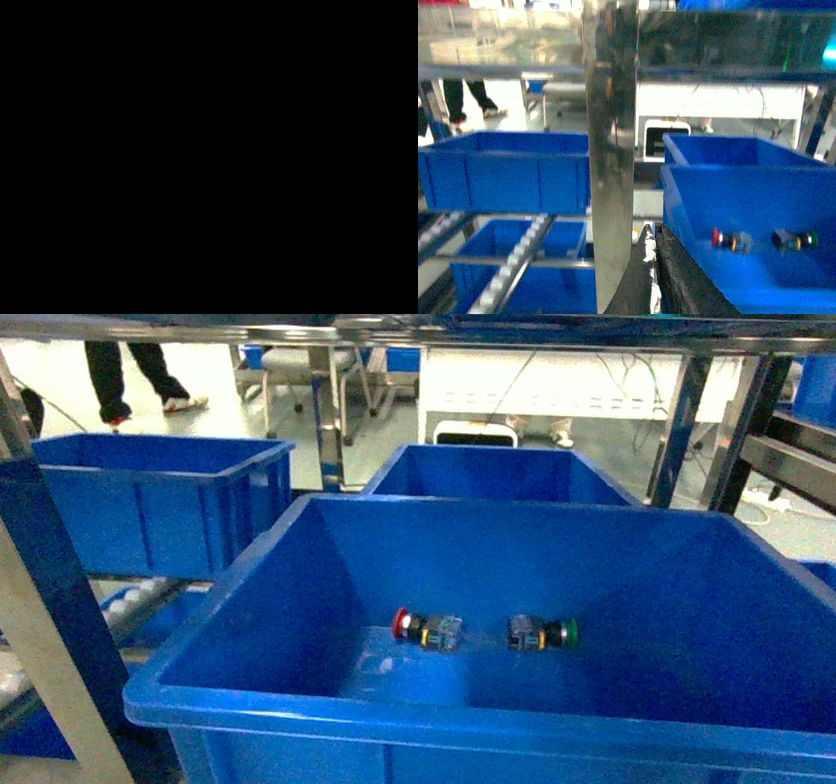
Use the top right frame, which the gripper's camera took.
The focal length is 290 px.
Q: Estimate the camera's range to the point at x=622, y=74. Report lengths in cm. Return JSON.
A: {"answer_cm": 20.6}
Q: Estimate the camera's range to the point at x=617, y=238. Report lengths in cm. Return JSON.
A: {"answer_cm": 27.1}
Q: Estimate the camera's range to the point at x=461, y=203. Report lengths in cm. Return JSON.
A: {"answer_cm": 79.9}
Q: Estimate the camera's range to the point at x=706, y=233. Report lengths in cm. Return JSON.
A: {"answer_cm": 62.7}
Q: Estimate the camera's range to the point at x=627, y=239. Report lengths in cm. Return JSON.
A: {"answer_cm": 27.1}
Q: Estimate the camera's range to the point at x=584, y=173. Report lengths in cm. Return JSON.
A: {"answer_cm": 74.8}
